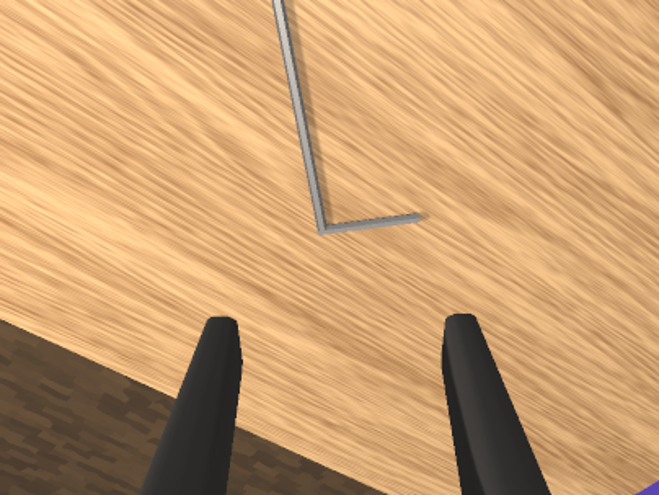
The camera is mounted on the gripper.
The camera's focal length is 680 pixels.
Which is nearer to the camera, would you say: the spot at x=124, y=255 or the spot at x=455, y=98?
A: the spot at x=455, y=98
B: the spot at x=124, y=255
A
So how far away from us is the hex key located at x=302, y=115 in this picture?
A: 178 mm
B: 64 mm
C: 107 mm
A
Could you work out the distance between the hex key located at x=302, y=115 and the spot at x=98, y=316?
A: 101 mm
B: 23 mm
C: 48 mm
A
Guess how far the spot at x=26, y=486 is from the lens.
A: 876 mm
B: 1903 mm
B
Where along the depth axis is the spot at x=503, y=219, counting from the camera?
A: 97 mm
B: 203 mm
B
Tell me whether the spot at x=98, y=316 is closer to the camera than the spot at x=131, y=5.
A: Yes
B: No
B
Estimate the distance from the camera to the spot at x=211, y=141.
A: 185 mm
B: 283 mm
C: 121 mm
A
